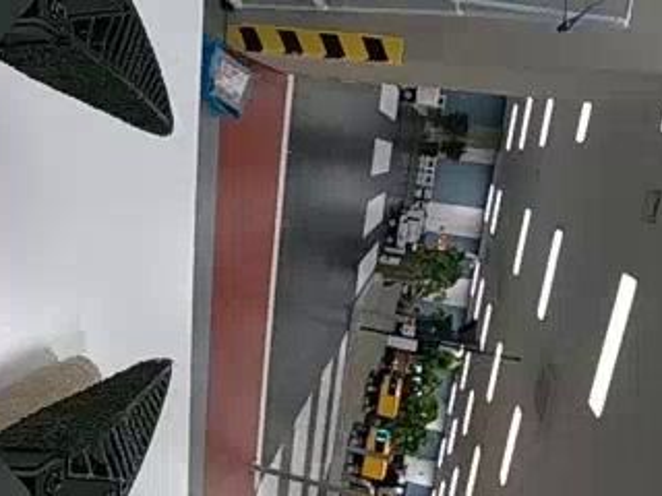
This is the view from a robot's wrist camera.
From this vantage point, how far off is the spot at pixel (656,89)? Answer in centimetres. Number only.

180.5

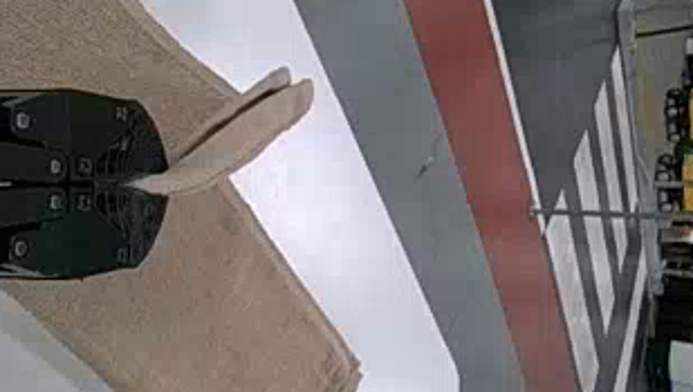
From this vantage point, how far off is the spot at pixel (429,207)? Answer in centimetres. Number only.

243.9

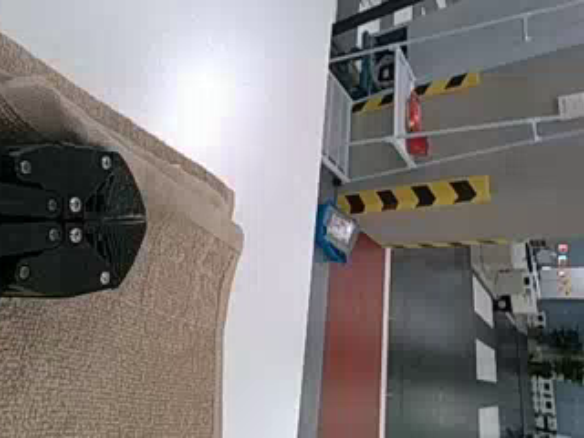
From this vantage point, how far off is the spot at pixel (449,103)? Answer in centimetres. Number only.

211.4

